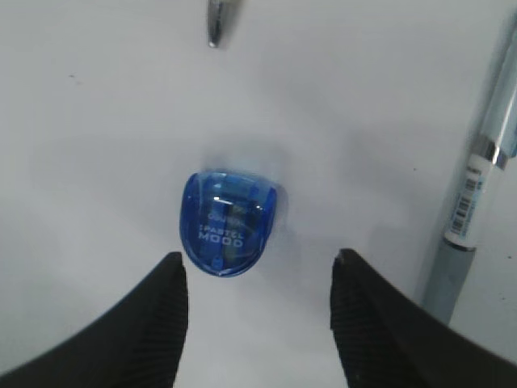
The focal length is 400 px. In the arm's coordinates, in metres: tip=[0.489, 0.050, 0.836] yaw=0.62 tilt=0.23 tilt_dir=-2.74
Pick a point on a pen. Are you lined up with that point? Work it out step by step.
Pen: pixel (482, 182)
Where the gripper would land: (276, 209)
Error right in the picture ≈ 0.073 m
Error up in the picture ≈ 0.016 m
Picture right, in the arm's axes = (cos(yaw), sin(yaw)) = (cos(0.62), sin(0.62)) = (0.814, 0.581)
Picture up, in the arm's axes = (-sin(yaw), cos(yaw)) = (-0.581, 0.814)
Move = error right × picture right + error up × picture up = 0.073 × (0.814, 0.581) + 0.016 × (-0.581, 0.814) = (0.050, 0.055) m
Goal = tip + move = (0.489, 0.050) + (0.050, 0.055) = (0.539, 0.105) m
Length of the move = √(0.050² + 0.055²) = 0.074 m
Lined up (within 0.02 m)? 0.074 ≥ 0.02, so no
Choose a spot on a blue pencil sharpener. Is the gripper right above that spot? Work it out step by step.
Blue pencil sharpener: pixel (228, 224)
Where the gripper would land: (276, 209)
Error right in the picture ≈ -0.017 m
Error up in the picture ≈ -0.003 m
Picture right, in the arm's axes = (cos(yaw), sin(yaw)) = (cos(0.62), sin(0.62)) = (0.814, 0.581)
Picture up, in the arm's axes = (-sin(yaw), cos(yaw)) = (-0.581, 0.814)
Move = error right × picture right + error up × picture up = -0.017 × (0.814, 0.581) + (-0.003) × (-0.581, 0.814) = (-0.012, -0.012) m
Goal = tip + move = (0.489, 0.050) + (-0.012, -0.012) = (0.477, 0.038) m
Length of the move = √((-0.012)² + (-0.012)²) = 0.017 m
Lined up (within 0.02 m)? 0.017 < 0.02, so yes
